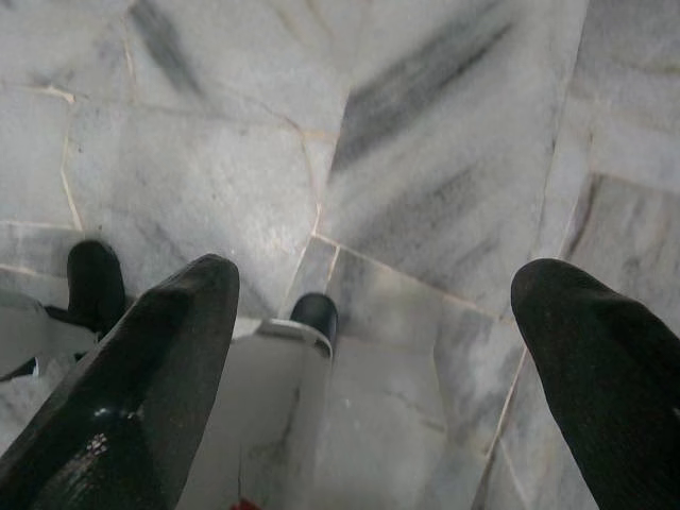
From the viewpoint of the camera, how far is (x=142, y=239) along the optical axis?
633 millimetres

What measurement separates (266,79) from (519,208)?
422 mm

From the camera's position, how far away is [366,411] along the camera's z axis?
64.0 cm

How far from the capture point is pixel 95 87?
629mm

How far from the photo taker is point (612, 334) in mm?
68

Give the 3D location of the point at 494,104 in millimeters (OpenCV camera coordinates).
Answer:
(231, -218, 645)

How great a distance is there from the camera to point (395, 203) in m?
0.640

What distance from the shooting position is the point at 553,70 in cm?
64.8

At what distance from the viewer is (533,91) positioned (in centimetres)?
64.8

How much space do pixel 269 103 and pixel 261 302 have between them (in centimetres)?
29.2

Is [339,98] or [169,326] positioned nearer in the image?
[169,326]

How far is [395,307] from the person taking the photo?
25.23 inches

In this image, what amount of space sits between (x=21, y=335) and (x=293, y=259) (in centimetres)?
33.3

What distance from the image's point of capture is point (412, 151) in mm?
640

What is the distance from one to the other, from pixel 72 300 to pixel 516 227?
63.9 centimetres

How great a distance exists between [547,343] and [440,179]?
0.579 m

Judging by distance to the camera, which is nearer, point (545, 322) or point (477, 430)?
point (545, 322)

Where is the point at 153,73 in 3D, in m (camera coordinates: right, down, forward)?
(-0.273, -0.258, 0.631)

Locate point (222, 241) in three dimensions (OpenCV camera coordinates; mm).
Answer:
(-173, -13, 635)

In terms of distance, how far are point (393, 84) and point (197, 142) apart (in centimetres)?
30.2

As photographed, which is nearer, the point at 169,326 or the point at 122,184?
the point at 169,326
